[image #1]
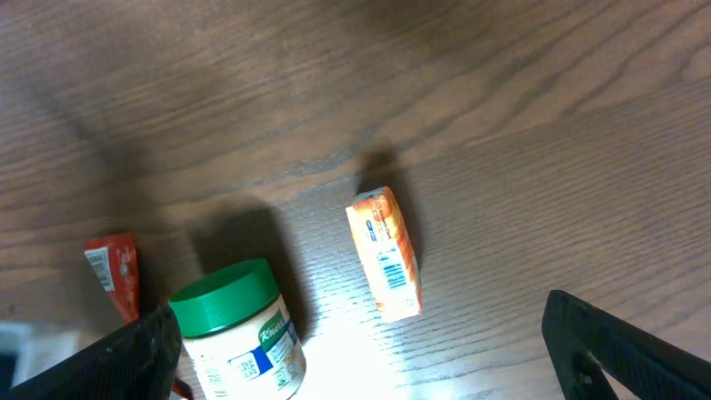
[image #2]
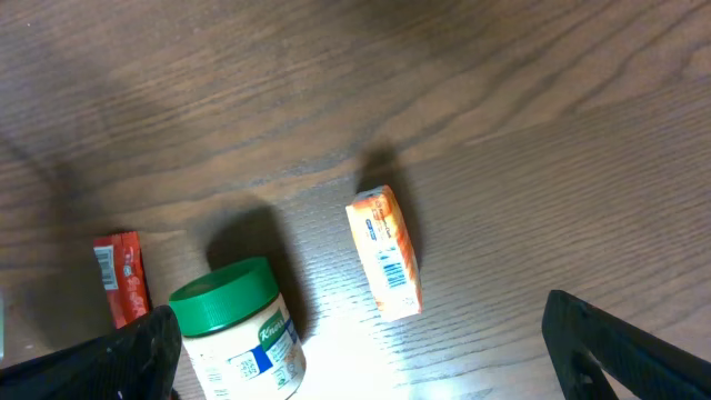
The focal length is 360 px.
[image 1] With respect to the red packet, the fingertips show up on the right side of the frame.
